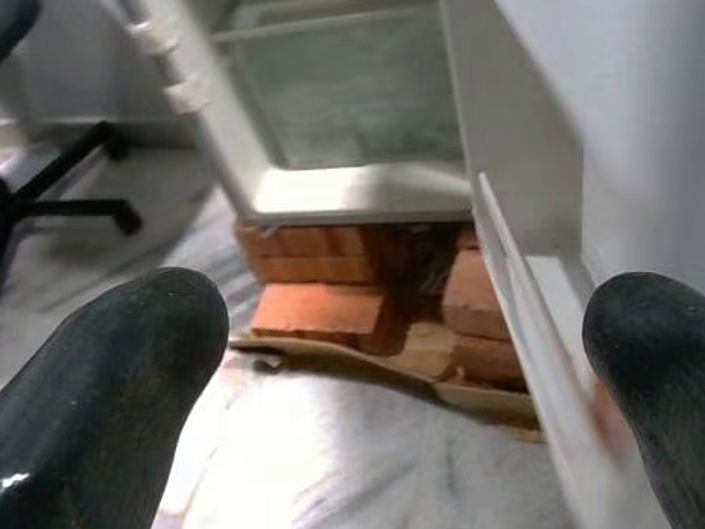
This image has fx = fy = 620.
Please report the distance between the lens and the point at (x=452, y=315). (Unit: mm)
773 mm
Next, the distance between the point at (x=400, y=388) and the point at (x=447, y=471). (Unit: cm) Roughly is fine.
14 cm
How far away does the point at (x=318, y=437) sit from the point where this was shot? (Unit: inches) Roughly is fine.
35 in
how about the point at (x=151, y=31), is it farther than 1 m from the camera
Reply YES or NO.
NO
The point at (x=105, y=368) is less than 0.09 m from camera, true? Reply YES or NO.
YES
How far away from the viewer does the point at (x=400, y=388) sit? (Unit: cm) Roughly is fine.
91 cm
